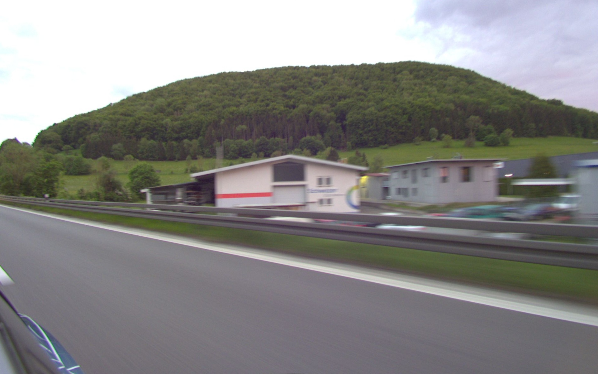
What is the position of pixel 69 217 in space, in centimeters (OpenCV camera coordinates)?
(-1368, 186, 1888)

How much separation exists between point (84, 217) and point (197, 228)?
1104 centimetres

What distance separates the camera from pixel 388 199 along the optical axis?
69182mm

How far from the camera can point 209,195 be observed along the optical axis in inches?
2276

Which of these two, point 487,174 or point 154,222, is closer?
point 154,222

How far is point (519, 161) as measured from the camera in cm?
7848

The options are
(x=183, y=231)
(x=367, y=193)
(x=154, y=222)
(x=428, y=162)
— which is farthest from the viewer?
(x=367, y=193)

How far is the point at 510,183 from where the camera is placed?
76003 mm

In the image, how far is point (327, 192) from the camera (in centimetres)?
4543

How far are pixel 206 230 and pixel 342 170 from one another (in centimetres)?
3738

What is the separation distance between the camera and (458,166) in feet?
168

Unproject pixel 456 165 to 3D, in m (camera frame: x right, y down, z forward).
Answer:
(26.62, -3.30, 51.10)

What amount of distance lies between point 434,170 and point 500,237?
5054 centimetres

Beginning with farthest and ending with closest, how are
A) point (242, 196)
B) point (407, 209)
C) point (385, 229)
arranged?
point (407, 209)
point (242, 196)
point (385, 229)

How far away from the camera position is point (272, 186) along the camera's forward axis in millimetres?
44179

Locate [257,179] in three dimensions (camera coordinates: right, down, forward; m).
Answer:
(-5.19, -0.87, 43.86)

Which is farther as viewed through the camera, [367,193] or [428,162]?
[367,193]

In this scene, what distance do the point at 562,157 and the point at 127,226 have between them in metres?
85.8

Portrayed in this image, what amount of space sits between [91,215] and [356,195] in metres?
35.6

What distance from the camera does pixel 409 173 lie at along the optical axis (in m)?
58.6

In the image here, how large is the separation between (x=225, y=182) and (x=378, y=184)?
41248mm

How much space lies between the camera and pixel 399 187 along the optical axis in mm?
62443

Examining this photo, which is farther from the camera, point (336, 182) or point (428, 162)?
point (428, 162)
